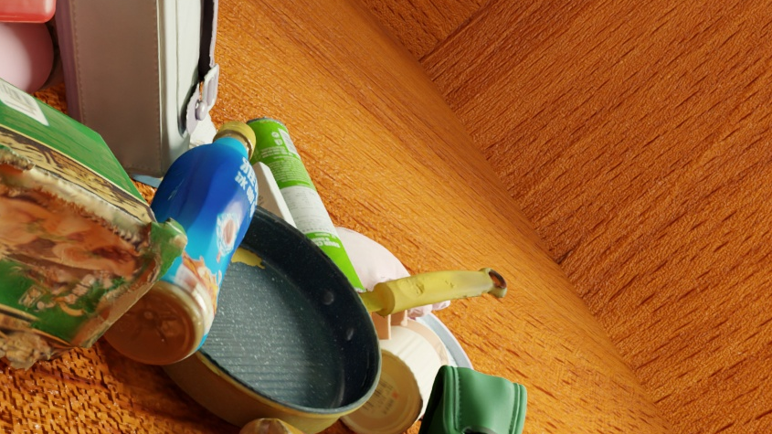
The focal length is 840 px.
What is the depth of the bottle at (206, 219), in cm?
53.2
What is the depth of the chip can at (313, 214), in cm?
80.0
